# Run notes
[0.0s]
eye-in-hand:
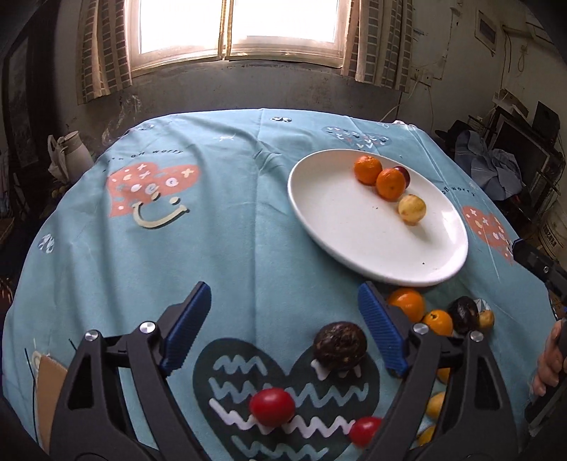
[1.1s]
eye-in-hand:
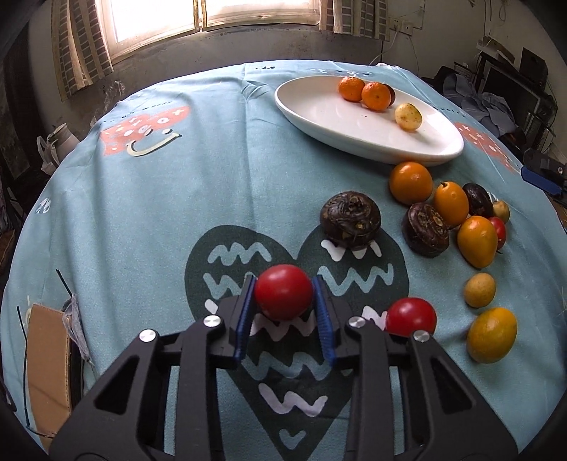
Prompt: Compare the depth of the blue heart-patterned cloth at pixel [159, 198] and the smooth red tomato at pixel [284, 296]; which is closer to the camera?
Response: Looks like the smooth red tomato.

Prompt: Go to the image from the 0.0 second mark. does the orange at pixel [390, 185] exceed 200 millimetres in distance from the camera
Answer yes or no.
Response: Yes

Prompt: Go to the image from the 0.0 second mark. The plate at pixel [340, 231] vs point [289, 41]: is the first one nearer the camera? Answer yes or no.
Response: Yes

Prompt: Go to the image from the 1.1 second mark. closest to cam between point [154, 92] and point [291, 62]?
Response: Point [154, 92] is nearer the lens.

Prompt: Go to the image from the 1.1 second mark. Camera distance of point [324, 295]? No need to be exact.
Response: I'd estimate 100 millimetres.

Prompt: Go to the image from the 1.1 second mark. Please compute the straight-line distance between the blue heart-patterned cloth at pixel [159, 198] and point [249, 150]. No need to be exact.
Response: I'd say 97 millimetres.

